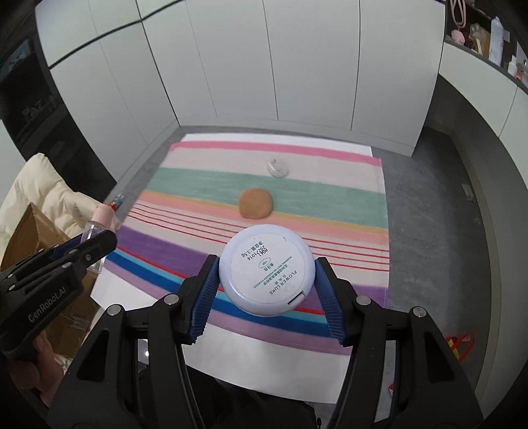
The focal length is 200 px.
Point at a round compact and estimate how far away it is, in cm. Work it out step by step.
Position in the image: (266, 269)
Edge pixels: (229, 299), (304, 241)
Apparent size = sqrt((304 - 229)^2 + (299 - 241)^2) = 95 px
Physical size: about 5.5 cm
Distance from the camera = focal length * physical size / apparent size = 200 * 5.5 / 95 = 11.6 cm
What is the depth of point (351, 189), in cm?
38.6
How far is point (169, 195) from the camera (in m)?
0.439
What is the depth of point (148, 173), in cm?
125.5
